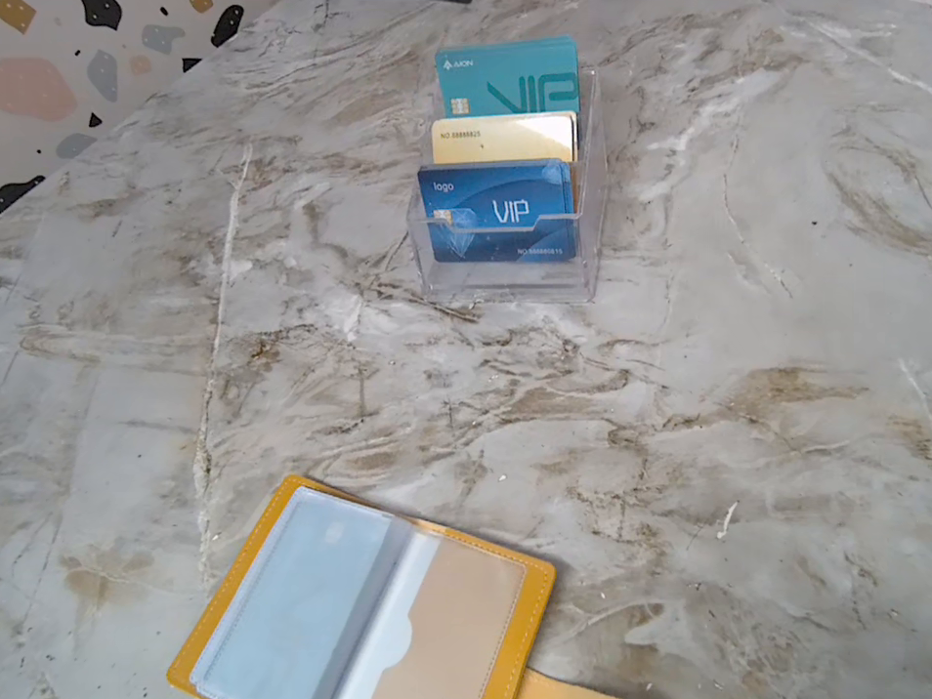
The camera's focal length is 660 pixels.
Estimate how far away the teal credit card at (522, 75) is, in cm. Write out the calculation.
True size: about 8.6 cm
Edges: (438, 79), (577, 73)
Apparent size = sqrt((577 - 438)^2 + (79 - 73)^2) = 139 px
Distance = focal length * true size / apparent size = 660 * 8.6 / 139 = 40.8 cm
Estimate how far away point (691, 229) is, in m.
0.392
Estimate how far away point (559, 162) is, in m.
0.360
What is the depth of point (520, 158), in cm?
37.4
